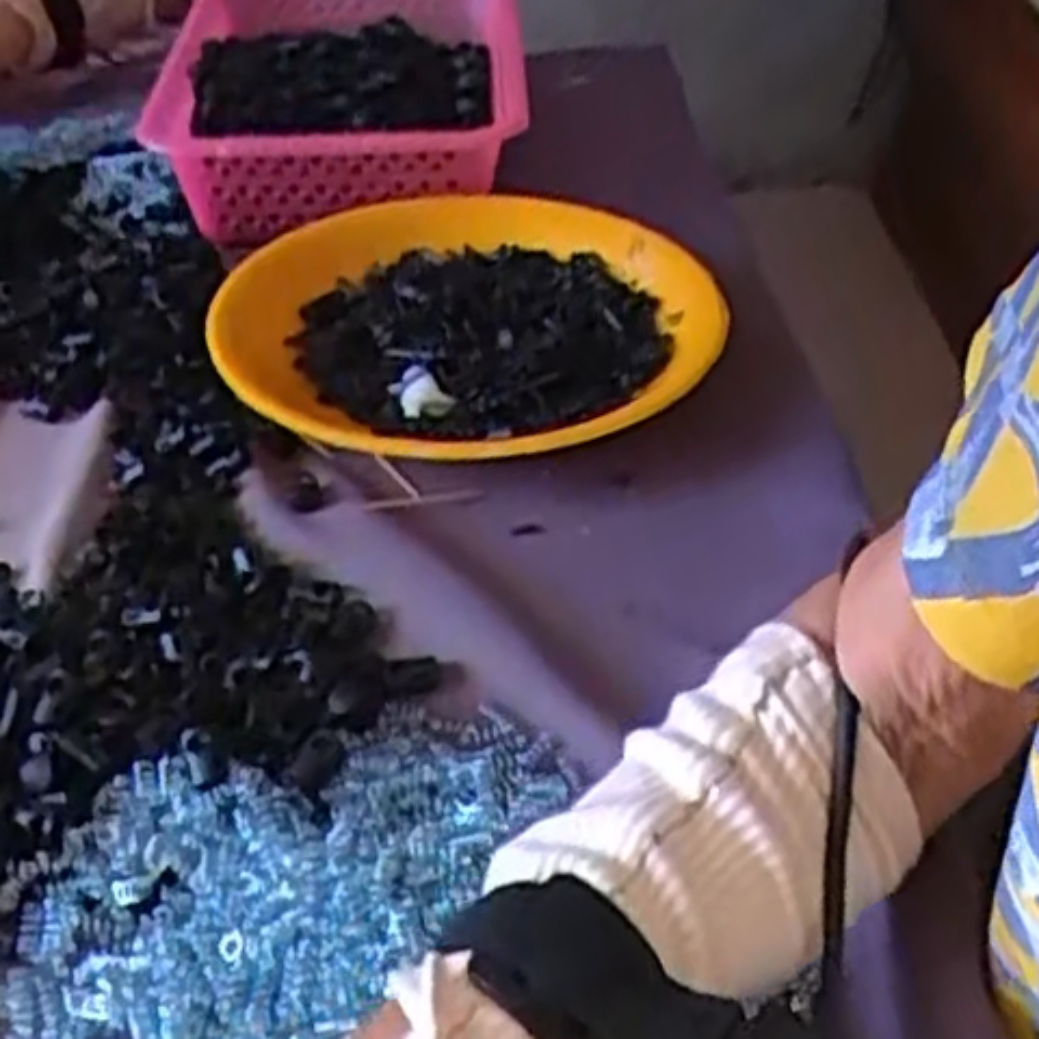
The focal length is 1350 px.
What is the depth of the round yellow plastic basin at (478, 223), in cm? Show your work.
Edges: (205, 328), (730, 328)
Actual size ≈ 26.2 cm
Size in pixels = 730 - 205 = 525 px
Distance from the camera = focal length * actual size / size in pixels = 1350 * 26.2 / 525 = 67.4 cm
